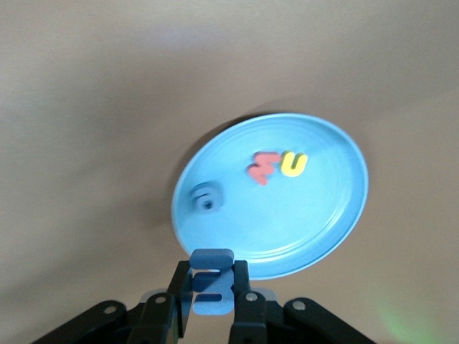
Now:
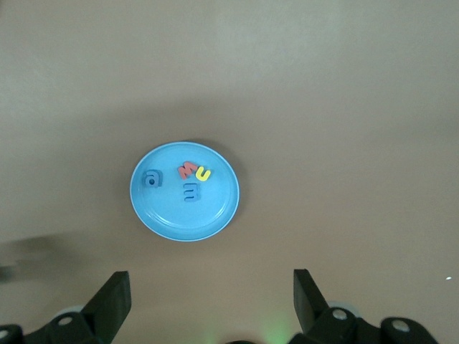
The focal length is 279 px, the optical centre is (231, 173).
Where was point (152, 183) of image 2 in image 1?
[209, 205]
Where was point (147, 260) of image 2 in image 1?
hidden
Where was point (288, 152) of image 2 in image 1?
[444, 74]
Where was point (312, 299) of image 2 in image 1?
on the gripper
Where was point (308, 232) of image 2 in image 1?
out of view
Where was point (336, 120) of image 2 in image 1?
out of view
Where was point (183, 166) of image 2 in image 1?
[254, 164]
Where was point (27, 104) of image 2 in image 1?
out of view
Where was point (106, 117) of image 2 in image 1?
[84, 117]
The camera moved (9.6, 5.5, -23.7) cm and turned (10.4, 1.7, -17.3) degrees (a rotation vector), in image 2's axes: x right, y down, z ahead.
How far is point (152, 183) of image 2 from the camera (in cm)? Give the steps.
Match in image 1: (209, 205)
Lens distortion: small
With the camera's turn undone = (209, 205) rotated by (-10.4, -1.7, 17.3) degrees = (183, 248)
Parallax in y = 248 - 183 = 65 px
Pixels from centre = 248 - 173 = 75 px
Depth = (focal length * move down - pixels from centre * move ahead) / parallax = (279 * 5.5 - 75 * (-23.7)) / 65 = (1534.5 - (-1777.5)) / 65 = 3312 / 65 = 51.0 cm
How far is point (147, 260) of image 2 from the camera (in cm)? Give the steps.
Match in image 1: hidden, so can't triangulate
Depth by eye ~ 57.8 cm
